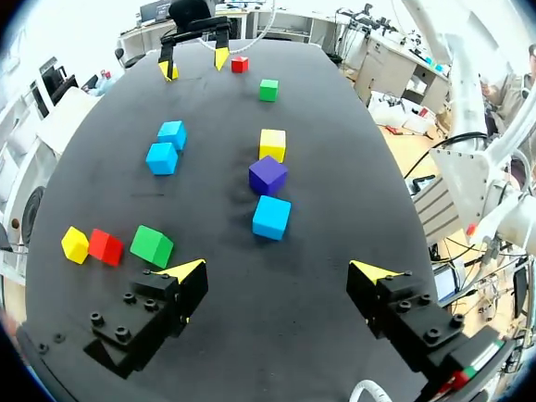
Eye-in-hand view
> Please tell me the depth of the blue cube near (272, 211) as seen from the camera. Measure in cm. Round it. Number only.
18
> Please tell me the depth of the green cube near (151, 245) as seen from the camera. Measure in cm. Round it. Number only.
15
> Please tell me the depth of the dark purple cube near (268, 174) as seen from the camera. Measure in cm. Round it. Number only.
20
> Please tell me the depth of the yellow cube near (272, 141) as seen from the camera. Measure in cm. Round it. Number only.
23
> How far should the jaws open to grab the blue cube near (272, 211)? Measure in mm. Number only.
31
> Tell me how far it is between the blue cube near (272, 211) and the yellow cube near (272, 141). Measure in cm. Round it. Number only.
9
